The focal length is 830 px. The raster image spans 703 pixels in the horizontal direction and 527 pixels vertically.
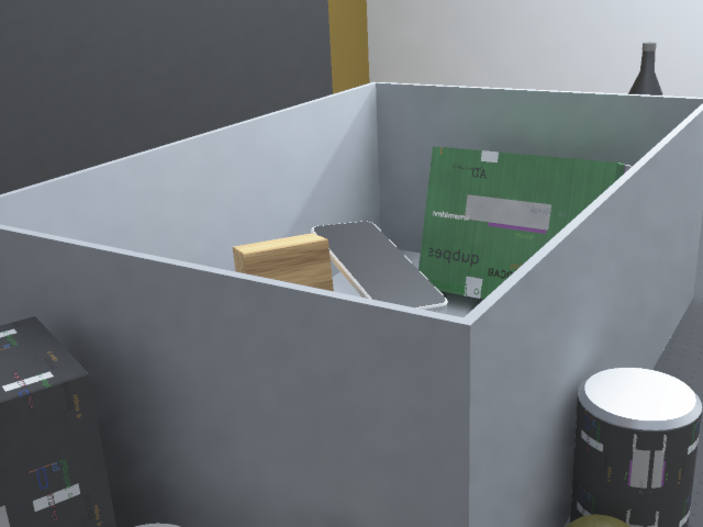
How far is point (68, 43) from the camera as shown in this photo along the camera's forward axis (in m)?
1.021

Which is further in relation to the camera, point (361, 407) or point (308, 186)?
point (308, 186)

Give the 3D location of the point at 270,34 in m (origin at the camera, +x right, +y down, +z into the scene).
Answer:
(-0.136, -0.385, 1.395)

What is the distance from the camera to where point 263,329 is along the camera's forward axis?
1.434ft

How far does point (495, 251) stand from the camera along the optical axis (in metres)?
0.884

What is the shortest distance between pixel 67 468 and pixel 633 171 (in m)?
0.422

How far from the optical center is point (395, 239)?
3.591 ft

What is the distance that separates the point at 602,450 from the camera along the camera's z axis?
1.664 feet

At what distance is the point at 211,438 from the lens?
48.9 centimetres

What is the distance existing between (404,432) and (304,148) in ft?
1.848

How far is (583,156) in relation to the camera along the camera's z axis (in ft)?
3.033

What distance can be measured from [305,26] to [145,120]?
44.9 cm

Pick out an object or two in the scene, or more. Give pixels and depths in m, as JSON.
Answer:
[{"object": "block", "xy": [288, 260], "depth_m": 0.711}, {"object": "box", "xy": [500, 212], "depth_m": 0.879}, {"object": "phone", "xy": [378, 266], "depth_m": 0.767}, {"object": "can", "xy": [635, 448], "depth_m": 0.494}]

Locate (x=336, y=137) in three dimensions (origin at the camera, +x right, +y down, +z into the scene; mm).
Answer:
(-17, -148, 977)

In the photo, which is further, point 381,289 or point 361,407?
point 381,289

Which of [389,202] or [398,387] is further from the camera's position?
[389,202]

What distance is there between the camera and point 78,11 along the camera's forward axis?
1028 millimetres

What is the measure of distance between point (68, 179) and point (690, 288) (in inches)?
25.16
